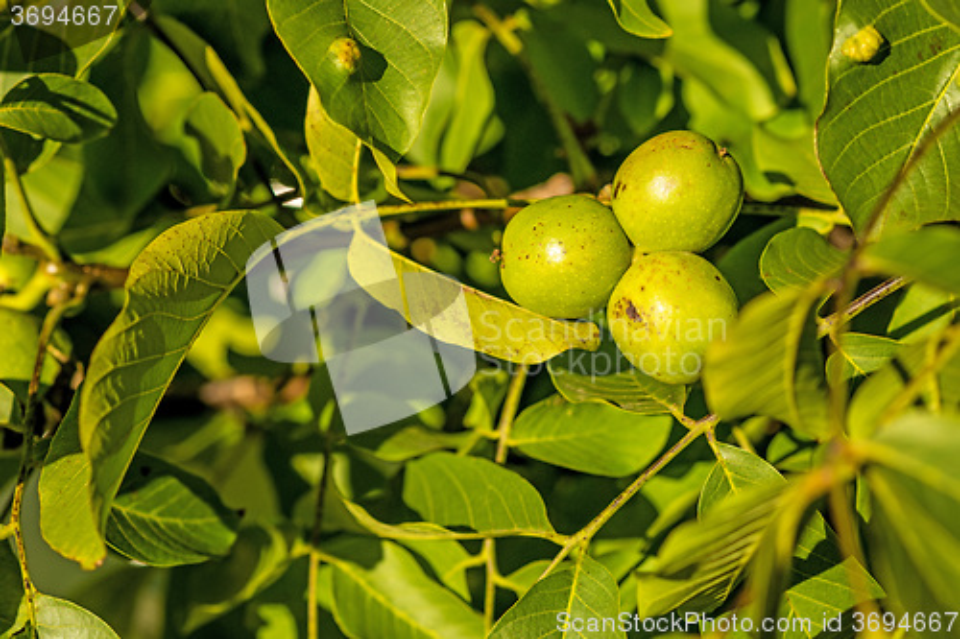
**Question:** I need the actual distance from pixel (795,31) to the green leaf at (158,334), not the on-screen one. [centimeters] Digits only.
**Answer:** 28.8

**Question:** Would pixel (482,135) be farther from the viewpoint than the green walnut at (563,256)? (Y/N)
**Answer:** Y

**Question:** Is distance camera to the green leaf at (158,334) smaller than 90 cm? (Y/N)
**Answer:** Y

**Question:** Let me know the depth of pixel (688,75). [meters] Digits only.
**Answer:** 0.519

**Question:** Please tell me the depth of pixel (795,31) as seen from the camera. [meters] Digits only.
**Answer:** 0.517

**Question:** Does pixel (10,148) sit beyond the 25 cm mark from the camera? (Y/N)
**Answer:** Y

